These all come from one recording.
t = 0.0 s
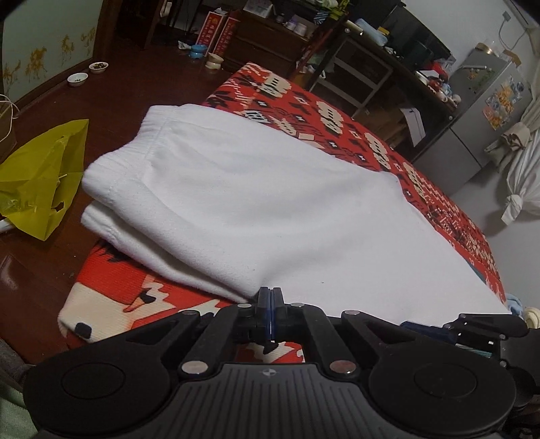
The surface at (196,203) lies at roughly 6.8 inches from the camera.
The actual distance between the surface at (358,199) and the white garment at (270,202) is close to 5.3 inches.
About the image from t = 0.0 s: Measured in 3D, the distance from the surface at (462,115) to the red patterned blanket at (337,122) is 60.8 inches.
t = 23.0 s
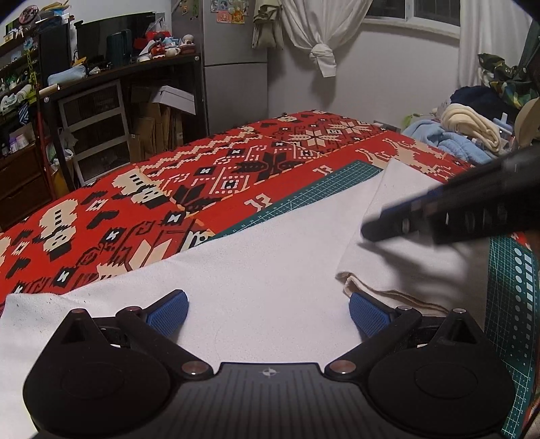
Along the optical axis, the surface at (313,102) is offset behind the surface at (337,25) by 20.3 inches.
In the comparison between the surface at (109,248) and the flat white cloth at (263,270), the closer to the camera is the flat white cloth at (263,270).
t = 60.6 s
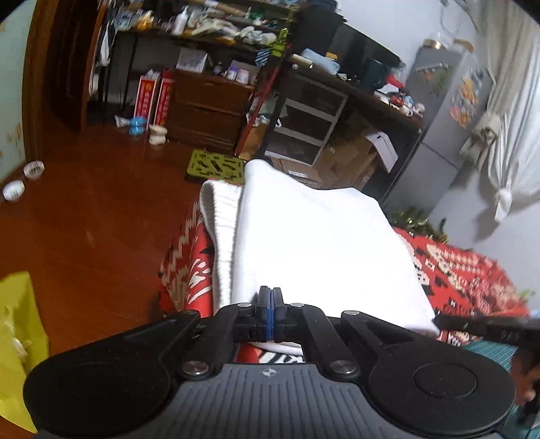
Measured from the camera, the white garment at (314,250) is 8.8 inches away.
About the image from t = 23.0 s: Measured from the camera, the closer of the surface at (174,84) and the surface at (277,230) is the surface at (277,230).
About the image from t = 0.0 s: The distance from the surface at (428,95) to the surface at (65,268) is 82.2 inches.
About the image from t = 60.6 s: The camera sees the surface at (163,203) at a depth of 41.1 inches.
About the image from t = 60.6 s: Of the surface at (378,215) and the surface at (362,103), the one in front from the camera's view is the surface at (378,215).
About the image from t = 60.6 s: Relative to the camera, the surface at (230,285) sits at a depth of 6.6 inches.
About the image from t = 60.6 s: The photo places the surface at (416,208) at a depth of 67.8 inches.
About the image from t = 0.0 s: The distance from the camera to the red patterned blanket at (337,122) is 18.3 inches.
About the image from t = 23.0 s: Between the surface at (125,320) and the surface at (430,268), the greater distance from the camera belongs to the surface at (430,268).
